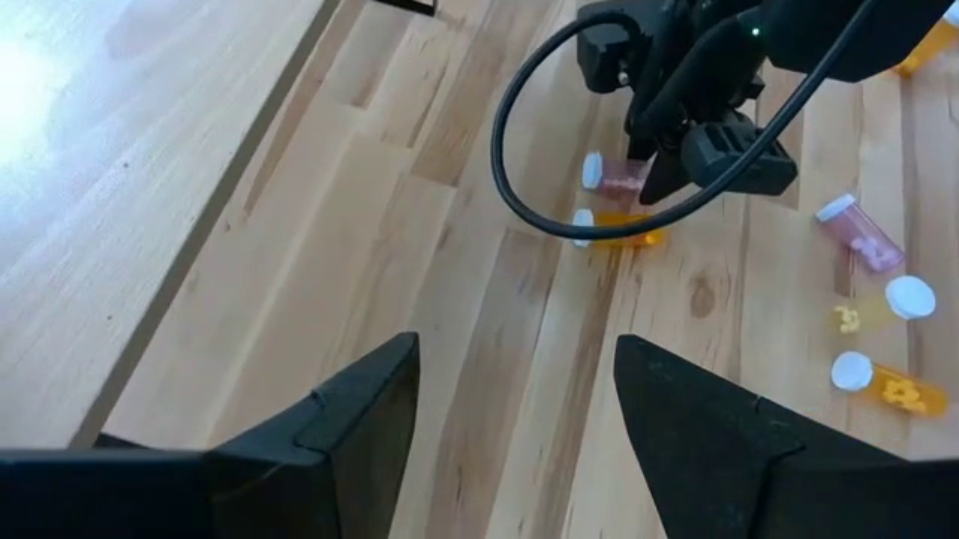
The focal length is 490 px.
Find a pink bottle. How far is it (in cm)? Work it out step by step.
Pixel: (857, 232)
Edge pixels: (830, 203), (891, 269)
Span in the image = sqrt((891 - 830)^2 + (269 - 203)^2) = 90 px
Physical span ≈ 6.7 cm
Depth = focal length * physical span / span in the image = 490 * 6.7 / 90 = 36.5 cm
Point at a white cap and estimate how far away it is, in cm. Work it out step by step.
Pixel: (910, 297)
Edge pixels: (905, 275), (915, 317)
Span in the image = sqrt((915 - 905)^2 + (317 - 275)^2) = 43 px
Physical span ≈ 2.7 cm
Depth = focal length * physical span / span in the image = 490 * 2.7 / 43 = 30.8 cm
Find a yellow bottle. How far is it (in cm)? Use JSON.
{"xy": [860, 376], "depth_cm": 32.6}
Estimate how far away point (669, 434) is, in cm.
8.4
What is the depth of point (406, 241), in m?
0.353
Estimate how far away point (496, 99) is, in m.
0.401
